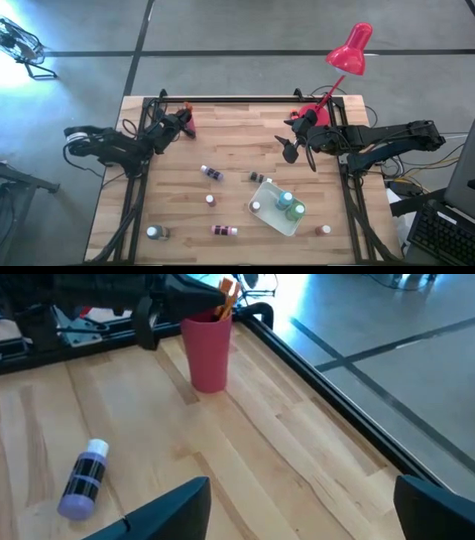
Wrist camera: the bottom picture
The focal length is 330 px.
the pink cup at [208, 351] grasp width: 62 millimeters.
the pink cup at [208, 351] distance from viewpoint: 477 millimeters.
